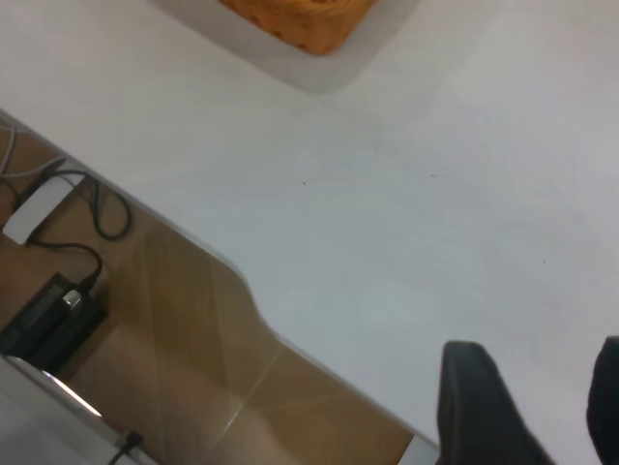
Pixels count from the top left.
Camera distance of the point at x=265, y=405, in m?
1.23 m.
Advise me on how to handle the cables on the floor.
Move them gently, without tugging.
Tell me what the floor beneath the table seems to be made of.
The floor looks like it is made of brown wood or a wood-look laminate.
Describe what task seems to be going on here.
The task isn't clear, as the gripper is open above a mostly bare white tabletop and holds nothing.
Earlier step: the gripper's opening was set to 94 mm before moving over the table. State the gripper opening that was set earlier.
94 mm
